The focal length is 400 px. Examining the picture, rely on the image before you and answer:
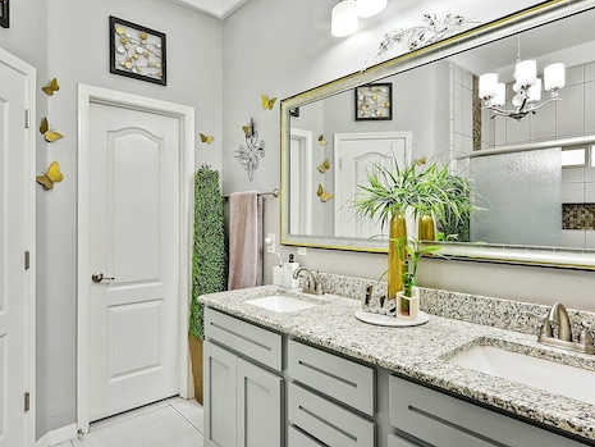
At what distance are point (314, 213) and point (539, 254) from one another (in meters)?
1.20

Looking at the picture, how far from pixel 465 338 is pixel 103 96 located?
245 centimetres

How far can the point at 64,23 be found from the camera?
7.91 feet

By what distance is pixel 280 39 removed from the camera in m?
2.56

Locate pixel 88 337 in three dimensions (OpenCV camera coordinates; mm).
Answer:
(-1300, 709, 2558)

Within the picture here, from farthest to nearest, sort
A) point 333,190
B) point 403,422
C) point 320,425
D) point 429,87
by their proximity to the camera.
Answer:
point 333,190 → point 429,87 → point 320,425 → point 403,422

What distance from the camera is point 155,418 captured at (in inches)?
106

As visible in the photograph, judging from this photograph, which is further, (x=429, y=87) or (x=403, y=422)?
(x=429, y=87)

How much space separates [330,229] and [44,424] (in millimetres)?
1960

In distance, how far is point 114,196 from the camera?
267 centimetres

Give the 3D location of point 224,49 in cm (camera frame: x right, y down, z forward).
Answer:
(-56, -135, 313)

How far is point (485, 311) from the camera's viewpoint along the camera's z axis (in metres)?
1.51

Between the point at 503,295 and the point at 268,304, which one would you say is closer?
the point at 503,295

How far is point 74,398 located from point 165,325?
0.68 meters

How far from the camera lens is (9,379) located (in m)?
2.06

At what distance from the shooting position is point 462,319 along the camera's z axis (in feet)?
5.22

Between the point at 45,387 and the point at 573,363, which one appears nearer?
the point at 573,363

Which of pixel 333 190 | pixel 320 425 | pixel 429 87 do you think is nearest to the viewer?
pixel 320 425

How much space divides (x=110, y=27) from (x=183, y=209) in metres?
1.26

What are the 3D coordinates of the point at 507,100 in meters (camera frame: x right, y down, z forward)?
(0.78, -0.46, 1.48)

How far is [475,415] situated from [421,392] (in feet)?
0.51

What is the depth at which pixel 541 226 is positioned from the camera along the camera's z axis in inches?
55.4

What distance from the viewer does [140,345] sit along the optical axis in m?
2.80
